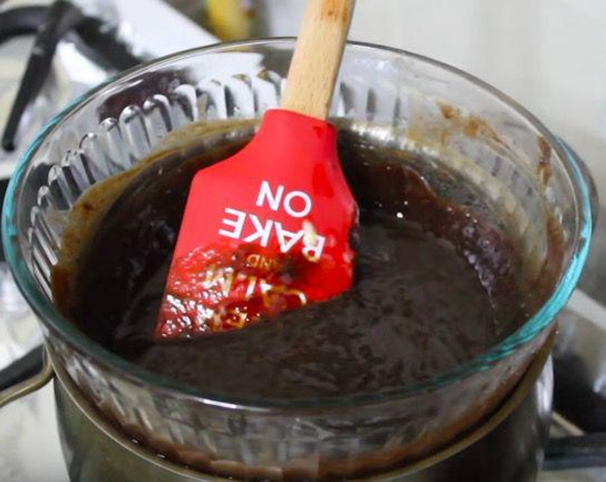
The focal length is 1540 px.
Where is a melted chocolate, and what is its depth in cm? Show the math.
Pixel: (329, 341)
Edges: (57, 294), (518, 279)
Size in pixels = sqrt((518 - 57)^2 + (294 - 279)^2) = 461 px
Physical size: about 16.0 cm
Depth = focal length * physical size / size in pixels = 1540 * 16.0 / 461 = 53.4 cm
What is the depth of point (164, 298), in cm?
52.7
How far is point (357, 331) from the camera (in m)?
0.507
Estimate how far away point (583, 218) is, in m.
0.494
